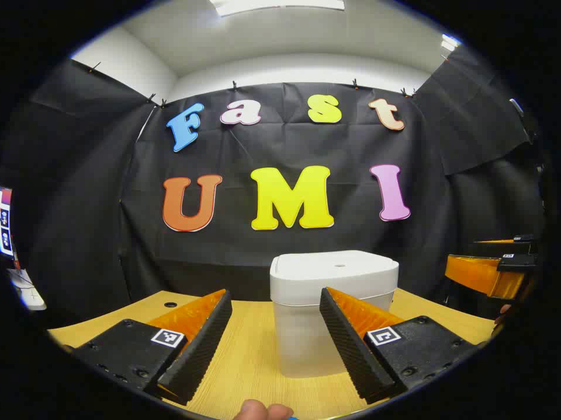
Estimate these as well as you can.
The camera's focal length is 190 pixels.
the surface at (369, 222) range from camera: 0.769 m
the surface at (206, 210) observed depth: 0.787 m
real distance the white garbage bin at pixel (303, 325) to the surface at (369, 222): 0.682 m
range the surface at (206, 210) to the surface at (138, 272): 0.524 m
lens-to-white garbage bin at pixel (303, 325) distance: 0.207 m
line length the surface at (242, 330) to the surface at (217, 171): 0.756 m
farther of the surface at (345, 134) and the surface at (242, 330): the surface at (345, 134)
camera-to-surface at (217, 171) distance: 0.835 m
